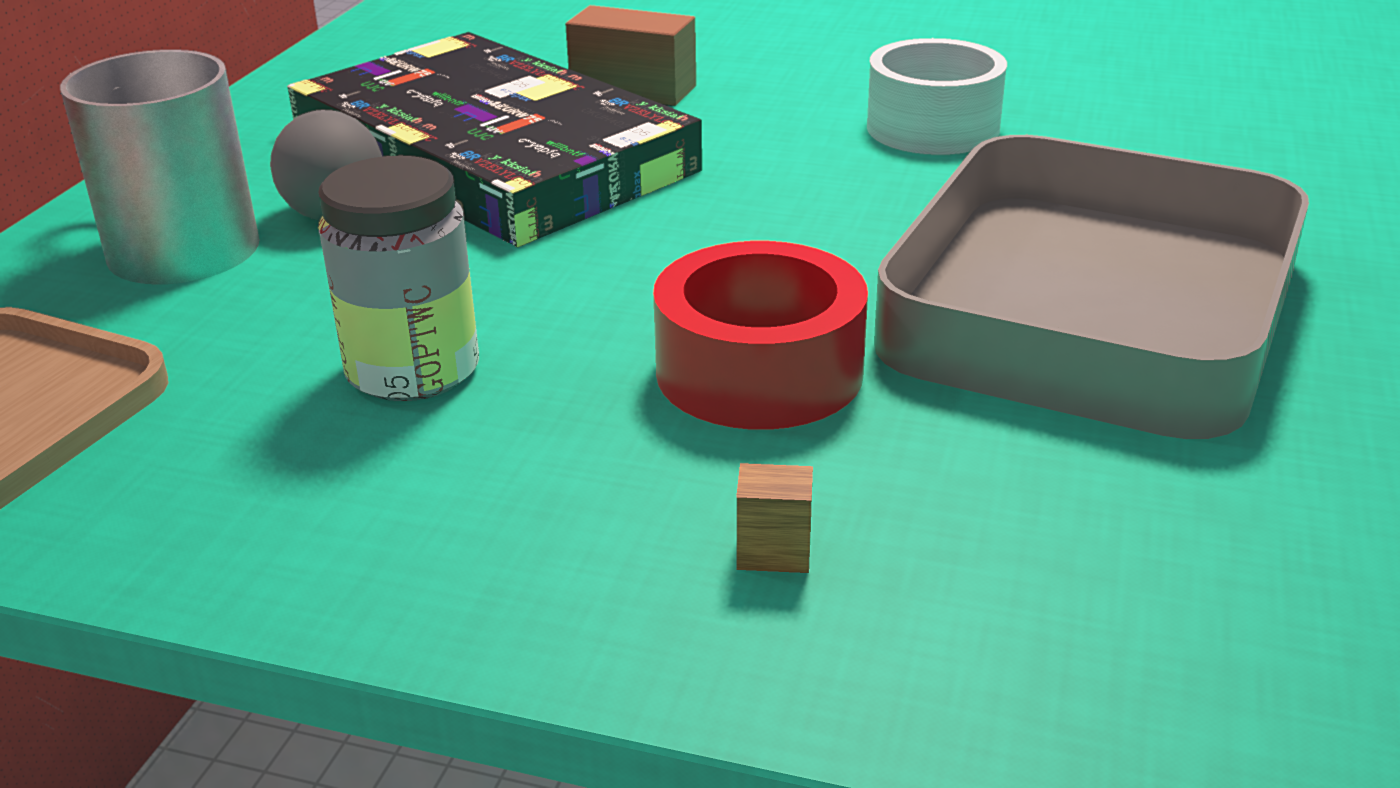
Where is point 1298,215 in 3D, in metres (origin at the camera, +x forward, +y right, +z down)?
(0.782, 0.323, -0.096)

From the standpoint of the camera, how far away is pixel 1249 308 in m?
0.78

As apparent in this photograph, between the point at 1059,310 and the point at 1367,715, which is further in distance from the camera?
the point at 1059,310

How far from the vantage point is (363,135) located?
0.87 m

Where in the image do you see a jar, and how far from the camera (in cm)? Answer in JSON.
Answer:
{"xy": [398, 277], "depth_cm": 67.7}

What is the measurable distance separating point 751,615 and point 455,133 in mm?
453

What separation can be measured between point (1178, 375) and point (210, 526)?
442 mm

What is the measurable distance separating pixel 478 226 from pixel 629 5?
43.5 centimetres

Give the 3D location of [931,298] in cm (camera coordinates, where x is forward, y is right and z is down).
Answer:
(79.5, 12.7, -5.2)

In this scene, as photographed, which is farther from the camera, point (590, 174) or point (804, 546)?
point (590, 174)

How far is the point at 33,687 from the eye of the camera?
1.31 meters

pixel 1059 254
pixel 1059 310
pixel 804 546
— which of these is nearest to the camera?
pixel 804 546

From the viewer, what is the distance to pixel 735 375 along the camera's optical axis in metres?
0.68

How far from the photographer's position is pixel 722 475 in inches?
26.13

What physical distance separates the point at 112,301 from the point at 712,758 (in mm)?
480

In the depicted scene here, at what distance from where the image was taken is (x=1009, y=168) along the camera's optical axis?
88.9cm

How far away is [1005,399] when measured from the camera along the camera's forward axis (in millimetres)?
714

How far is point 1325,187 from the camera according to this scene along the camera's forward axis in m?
0.91
